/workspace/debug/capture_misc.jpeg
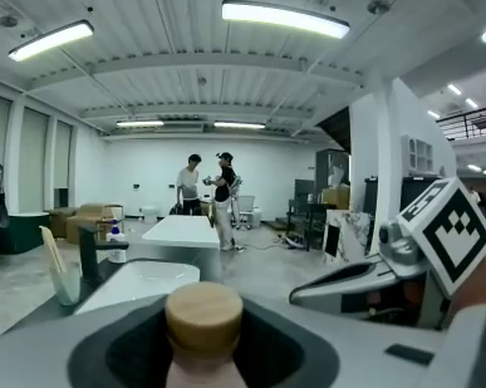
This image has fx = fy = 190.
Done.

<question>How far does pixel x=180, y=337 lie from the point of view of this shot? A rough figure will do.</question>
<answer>7 centimetres</answer>
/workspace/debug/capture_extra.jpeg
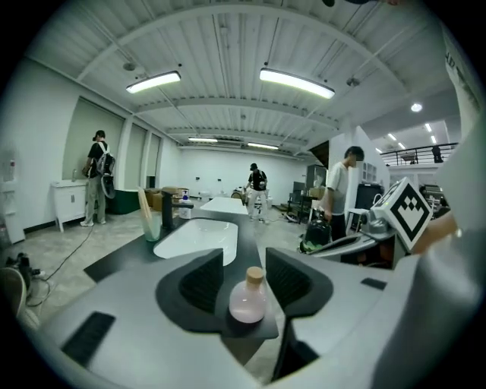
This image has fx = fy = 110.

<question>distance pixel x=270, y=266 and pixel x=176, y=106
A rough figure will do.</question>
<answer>326 centimetres</answer>
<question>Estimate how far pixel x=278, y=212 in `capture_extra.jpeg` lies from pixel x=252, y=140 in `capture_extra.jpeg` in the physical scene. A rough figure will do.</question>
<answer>295 centimetres</answer>
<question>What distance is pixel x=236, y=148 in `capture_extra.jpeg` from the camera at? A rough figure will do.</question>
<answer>442 centimetres</answer>
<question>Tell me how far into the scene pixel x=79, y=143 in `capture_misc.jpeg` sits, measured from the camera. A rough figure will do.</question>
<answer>325 centimetres</answer>
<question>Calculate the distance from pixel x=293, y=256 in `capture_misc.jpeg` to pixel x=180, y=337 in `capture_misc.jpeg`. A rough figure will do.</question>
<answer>313 centimetres</answer>
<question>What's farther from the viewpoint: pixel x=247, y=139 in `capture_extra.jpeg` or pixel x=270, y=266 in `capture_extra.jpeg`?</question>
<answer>Pixel x=247, y=139 in `capture_extra.jpeg`</answer>
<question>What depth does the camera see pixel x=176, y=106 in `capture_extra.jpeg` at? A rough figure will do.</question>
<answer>205 centimetres</answer>
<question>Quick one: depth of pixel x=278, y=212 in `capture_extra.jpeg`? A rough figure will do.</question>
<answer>429 centimetres</answer>
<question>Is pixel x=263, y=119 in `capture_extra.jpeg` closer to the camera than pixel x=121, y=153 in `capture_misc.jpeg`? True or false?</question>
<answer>True</answer>
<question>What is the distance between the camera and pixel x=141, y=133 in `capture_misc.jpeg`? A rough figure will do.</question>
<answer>402 centimetres</answer>
